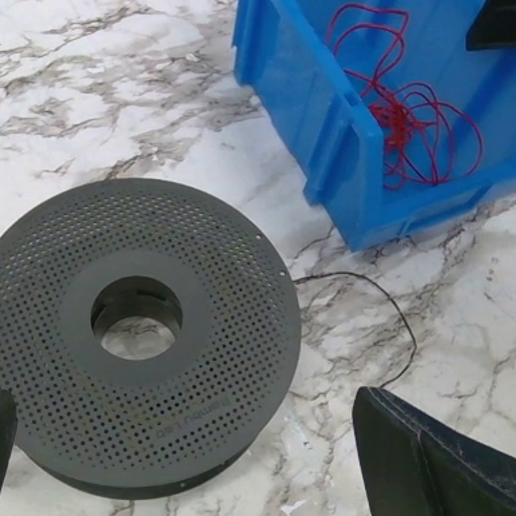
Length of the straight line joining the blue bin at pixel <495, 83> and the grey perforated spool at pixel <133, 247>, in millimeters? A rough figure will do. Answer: 296 mm.
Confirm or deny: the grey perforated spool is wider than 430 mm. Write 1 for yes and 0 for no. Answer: 0
